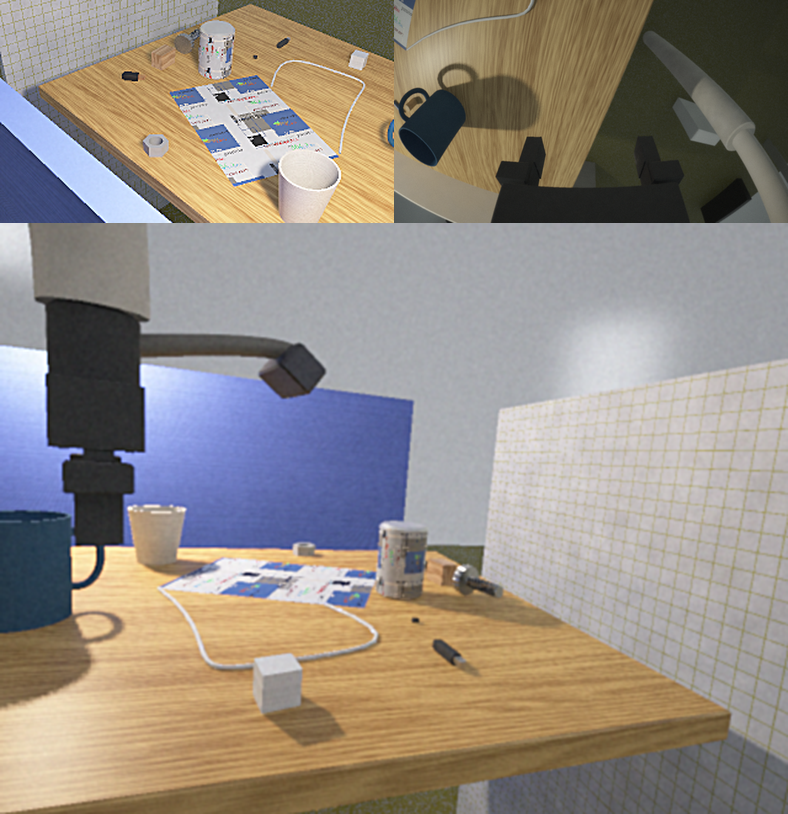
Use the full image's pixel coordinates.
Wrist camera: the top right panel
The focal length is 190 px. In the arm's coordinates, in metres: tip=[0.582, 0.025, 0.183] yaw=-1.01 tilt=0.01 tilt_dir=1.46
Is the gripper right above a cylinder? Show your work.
Cylinder: at (410, 104)
Spot straight below the gripper: (590, 70)
Gap right in the image ~ -0.390 m
Gap up in the image ~ -0.041 m
Image right, in the arm's axes = (cos(yaw), sin(yaw)) = (cos(-1.01), sin(-1.01)) = (0.532, -0.847)
Image up, in the arm's axes = (-sin(yaw), cos(yaw)) = (0.847, 0.532)
Move = gap right * image right + gap up * image up = -0.390 * (0.532, -0.847) + (-0.041) * (0.847, 0.532) = (-0.242, 0.309) m
New position = tip + move = (0.582, 0.025) + (-0.242, 0.309) = (0.340, 0.334) m
Length of the move = sqrt((-0.242)**2 + 0.309**2) = 0.392 m
Lined up (within 0.02 m)? 0.392 >= 0.02, so no
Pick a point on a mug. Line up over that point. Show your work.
Mug: at (431, 125)
Spot straight below the gripper: (590, 70)
Gap right in the image ~ -0.253 m
Gap up in the image ~ -0.040 m
Image right, in the arm's axes = (cos(yaw), sin(yaw)) = (cos(-1.01), sin(-1.01)) = (0.532, -0.847)
Image up, in the arm's axes = (-sin(yaw), cos(yaw)) = (0.847, 0.532)
Move = gap right * image right + gap up * image up = -0.253 * (0.532, -0.847) + (-0.040) * (0.847, 0.532) = (-0.168, 0.193) m
New position = tip + move = (0.582, 0.025) + (-0.168, 0.193) = (0.414, 0.218) m
Length of the move = sqrt((-0.168)**2 + 0.193**2) = 0.256 m
Lined up before the move (within 0.02 m)? 0.256 >= 0.02, so no
